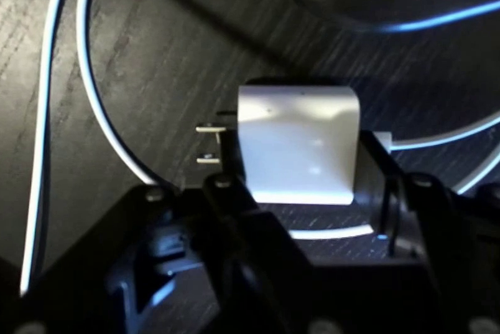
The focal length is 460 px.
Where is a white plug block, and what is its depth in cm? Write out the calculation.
Pixel: (296, 119)
Endpoints: (239, 144), (357, 145)
Apparent span = sqrt((357 - 239)^2 + (145 - 144)^2) = 118 px
Real span: about 4.1 cm
Depth = focal length * real span / apparent span = 460 * 4.1 / 118 = 16.0 cm
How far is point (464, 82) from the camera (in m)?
0.176
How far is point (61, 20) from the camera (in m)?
0.180
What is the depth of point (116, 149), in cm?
19.1
